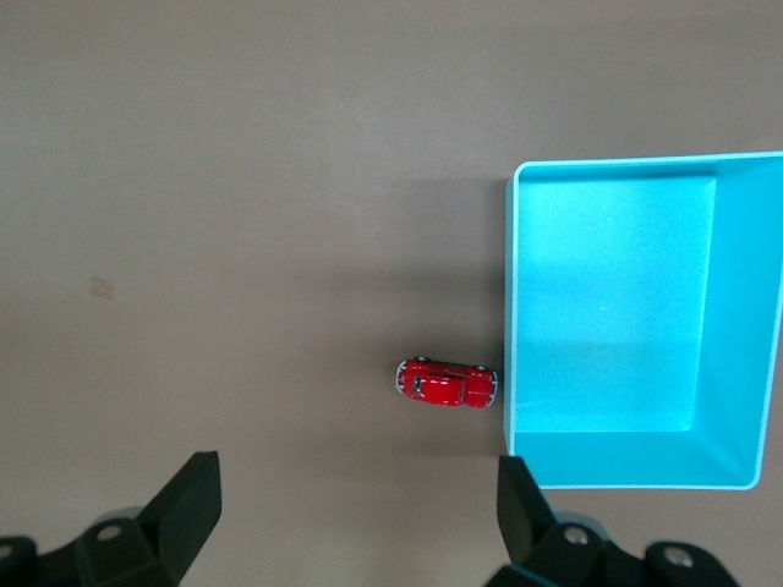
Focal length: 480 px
With respect to the toy, is the box at (612, 307) on the right or the left as seen in the photo? -> right
Quick check: is the toy narrow enough for fingers that open to 20 millimetres? True or false? -> False
